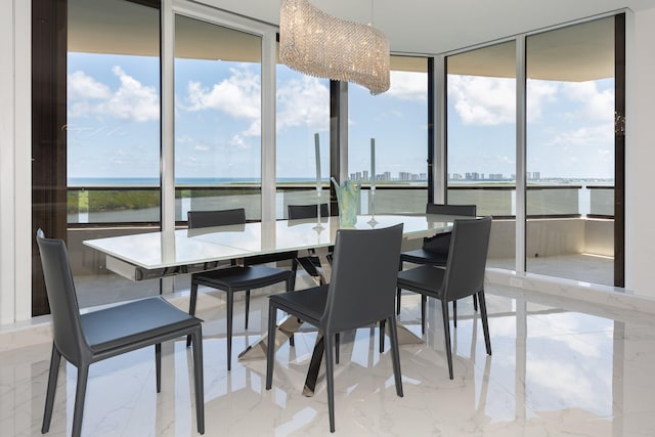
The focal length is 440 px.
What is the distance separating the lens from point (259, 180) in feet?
14.7

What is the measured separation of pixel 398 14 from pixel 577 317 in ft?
9.91

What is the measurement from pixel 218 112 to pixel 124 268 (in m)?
2.55

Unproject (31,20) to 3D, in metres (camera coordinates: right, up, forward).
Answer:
(-2.01, 1.34, 2.97)

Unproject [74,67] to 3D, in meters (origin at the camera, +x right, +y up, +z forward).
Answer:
(-1.84, 1.10, 3.19)

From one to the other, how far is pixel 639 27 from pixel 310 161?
3.19 metres

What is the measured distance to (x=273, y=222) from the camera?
322 centimetres

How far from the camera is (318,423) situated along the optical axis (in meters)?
2.01

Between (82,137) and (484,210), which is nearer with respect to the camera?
(82,137)

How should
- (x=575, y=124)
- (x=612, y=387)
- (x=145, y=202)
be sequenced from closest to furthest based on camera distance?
(x=612, y=387) < (x=145, y=202) < (x=575, y=124)

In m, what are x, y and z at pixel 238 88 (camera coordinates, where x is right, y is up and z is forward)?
(-0.85, 1.25, 4.23)

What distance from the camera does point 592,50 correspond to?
422 centimetres

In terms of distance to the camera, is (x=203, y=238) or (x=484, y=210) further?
(x=484, y=210)

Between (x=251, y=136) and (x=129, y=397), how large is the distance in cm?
278

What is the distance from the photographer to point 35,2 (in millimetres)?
3000

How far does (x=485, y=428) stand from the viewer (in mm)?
1953

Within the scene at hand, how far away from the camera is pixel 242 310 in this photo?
3.82 meters

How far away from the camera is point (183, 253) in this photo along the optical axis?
1931 millimetres

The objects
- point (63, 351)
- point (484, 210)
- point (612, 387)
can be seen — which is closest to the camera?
point (63, 351)

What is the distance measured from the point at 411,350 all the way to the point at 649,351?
152cm

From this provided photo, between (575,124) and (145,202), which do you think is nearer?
(145,202)

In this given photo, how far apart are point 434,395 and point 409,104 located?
3.95 metres

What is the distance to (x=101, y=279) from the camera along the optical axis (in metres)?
3.44
